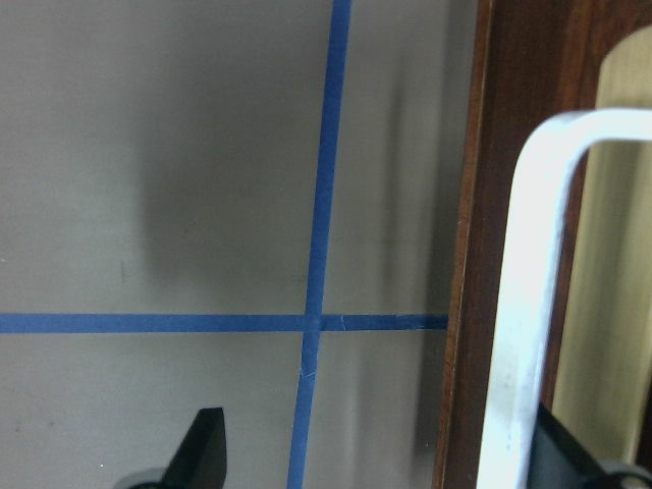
The left-right offset of the white handle at <553, 150> with respect to the end effector is 5.5cm to the right.
